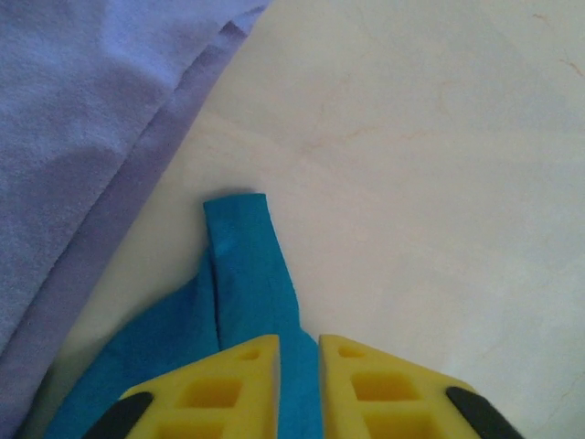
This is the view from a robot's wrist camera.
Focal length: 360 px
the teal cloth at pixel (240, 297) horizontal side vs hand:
Left.
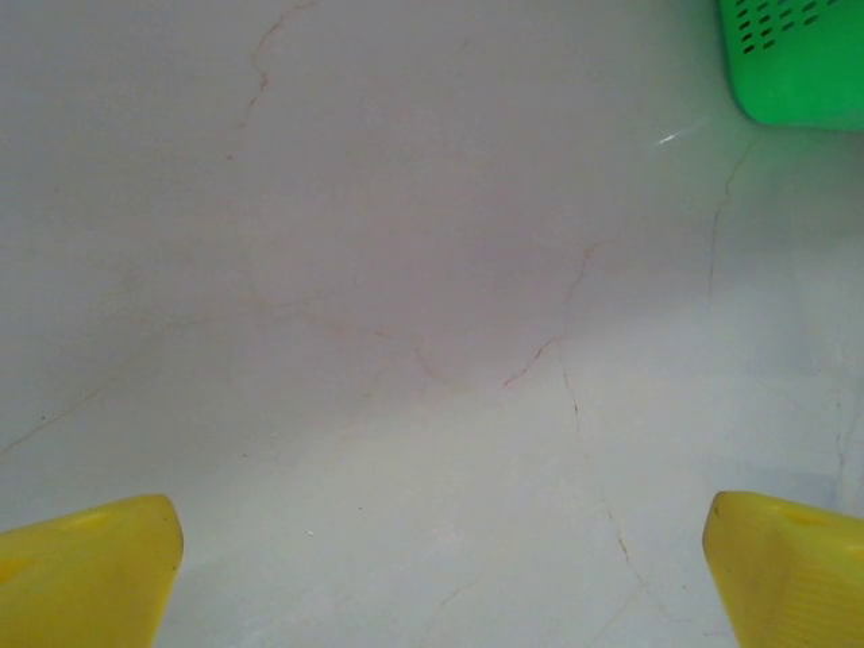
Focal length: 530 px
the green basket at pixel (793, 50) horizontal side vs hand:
Right.
